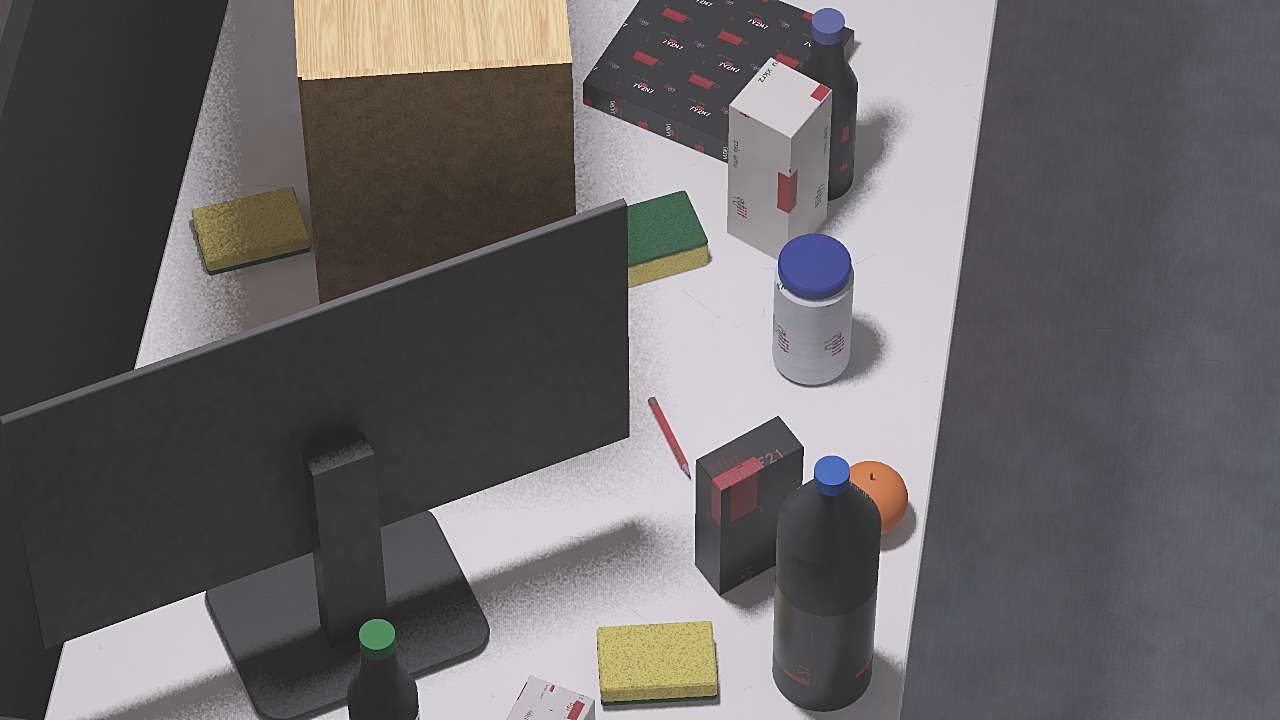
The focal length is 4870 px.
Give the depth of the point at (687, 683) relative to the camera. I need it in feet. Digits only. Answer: 13.9
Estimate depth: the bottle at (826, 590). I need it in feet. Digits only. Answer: 13.5
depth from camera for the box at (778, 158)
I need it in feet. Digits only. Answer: 14.5
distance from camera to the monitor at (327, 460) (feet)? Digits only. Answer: 13.4
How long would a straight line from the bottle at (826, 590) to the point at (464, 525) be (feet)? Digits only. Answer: 1.4
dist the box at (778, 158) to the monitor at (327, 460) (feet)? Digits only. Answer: 1.9
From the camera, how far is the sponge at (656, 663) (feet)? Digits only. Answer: 14.0
